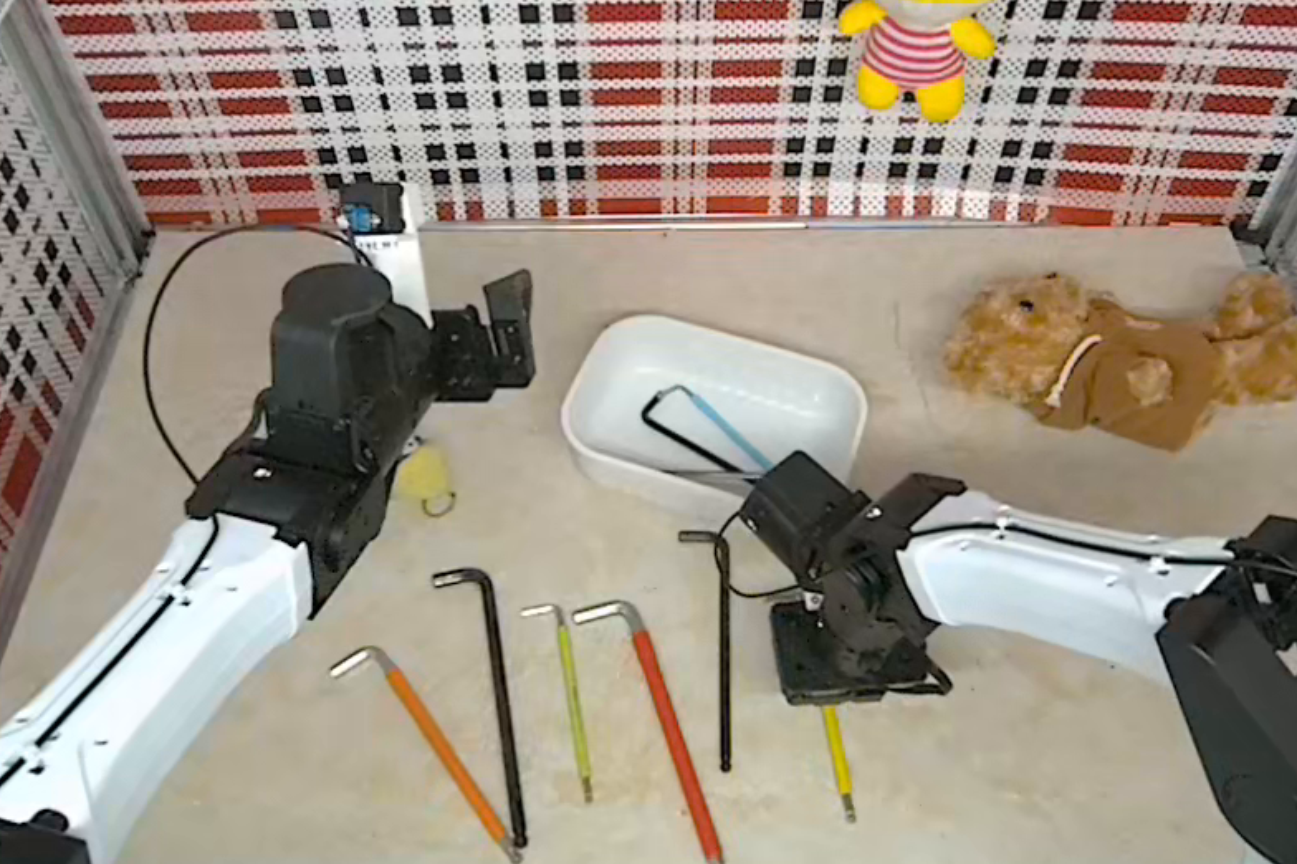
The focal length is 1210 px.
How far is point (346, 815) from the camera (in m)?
0.88
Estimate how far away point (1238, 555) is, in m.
0.54
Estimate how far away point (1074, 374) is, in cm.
102.4
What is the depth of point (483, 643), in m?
0.95
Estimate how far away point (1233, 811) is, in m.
0.53
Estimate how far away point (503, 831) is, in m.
0.86
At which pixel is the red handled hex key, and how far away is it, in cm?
(669, 715), 91.2 cm
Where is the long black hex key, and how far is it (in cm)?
(513, 792), 87.5 cm
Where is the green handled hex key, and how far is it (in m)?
(530, 609), 0.970 m
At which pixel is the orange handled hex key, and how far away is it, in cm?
(422, 717), 91.5 cm
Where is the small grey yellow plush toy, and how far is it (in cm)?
(425, 477), 102.6 cm
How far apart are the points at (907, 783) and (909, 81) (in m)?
0.57
